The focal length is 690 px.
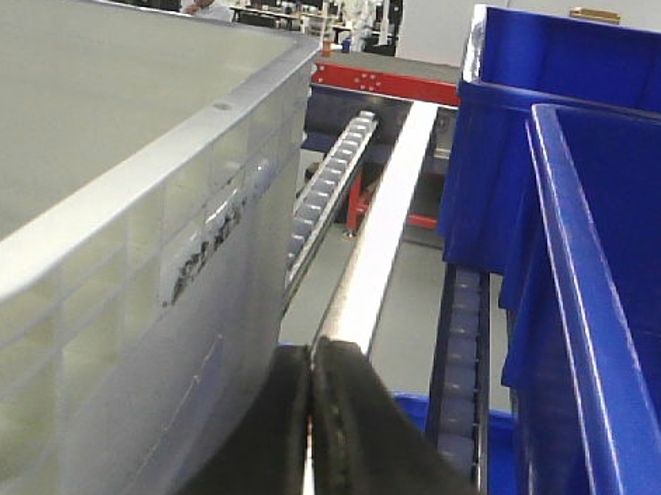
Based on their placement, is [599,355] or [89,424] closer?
[89,424]

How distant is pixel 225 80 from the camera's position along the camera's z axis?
0.365 metres

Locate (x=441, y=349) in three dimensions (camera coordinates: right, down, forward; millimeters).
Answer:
(89, 82, 566)

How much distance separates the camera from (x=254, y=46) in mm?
356

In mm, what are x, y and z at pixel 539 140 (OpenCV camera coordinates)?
(136, -70, 451)

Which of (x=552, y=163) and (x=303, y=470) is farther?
(x=552, y=163)

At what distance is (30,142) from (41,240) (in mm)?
300

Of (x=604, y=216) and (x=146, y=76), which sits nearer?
(x=146, y=76)

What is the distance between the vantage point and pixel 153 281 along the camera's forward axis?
0.609ft

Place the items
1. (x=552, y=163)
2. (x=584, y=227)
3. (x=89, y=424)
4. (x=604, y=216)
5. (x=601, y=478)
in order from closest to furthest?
(x=89, y=424) < (x=601, y=478) < (x=584, y=227) < (x=552, y=163) < (x=604, y=216)

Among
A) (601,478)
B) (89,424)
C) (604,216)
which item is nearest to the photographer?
(89,424)

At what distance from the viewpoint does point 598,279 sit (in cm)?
29.0

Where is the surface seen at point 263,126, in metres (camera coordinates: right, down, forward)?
(-0.027, -0.049, 0.277)

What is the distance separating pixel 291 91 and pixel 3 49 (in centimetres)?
18.5

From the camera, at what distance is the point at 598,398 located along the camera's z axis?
0.219 metres

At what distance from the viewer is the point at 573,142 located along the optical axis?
528 millimetres

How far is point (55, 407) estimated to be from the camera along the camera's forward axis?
0.146 m

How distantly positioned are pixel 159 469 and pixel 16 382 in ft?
0.389

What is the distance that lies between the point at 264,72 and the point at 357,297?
0.250 m

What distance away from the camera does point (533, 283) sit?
19.01 inches

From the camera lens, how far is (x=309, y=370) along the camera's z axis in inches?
4.37

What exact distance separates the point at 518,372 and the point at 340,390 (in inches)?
16.68

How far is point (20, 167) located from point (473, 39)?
558 millimetres
